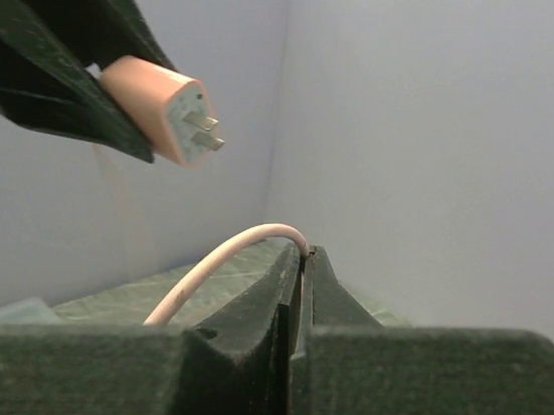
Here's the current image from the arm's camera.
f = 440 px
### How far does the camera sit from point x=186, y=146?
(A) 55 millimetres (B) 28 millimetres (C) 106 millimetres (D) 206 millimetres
(D)

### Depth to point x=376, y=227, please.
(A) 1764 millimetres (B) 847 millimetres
(B)

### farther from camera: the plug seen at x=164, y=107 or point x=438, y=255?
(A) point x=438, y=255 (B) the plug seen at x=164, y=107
(A)

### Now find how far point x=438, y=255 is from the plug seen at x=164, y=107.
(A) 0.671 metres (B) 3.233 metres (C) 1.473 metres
(A)

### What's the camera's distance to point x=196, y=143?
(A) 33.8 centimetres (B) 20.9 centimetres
(B)

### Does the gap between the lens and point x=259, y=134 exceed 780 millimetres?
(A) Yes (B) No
(A)

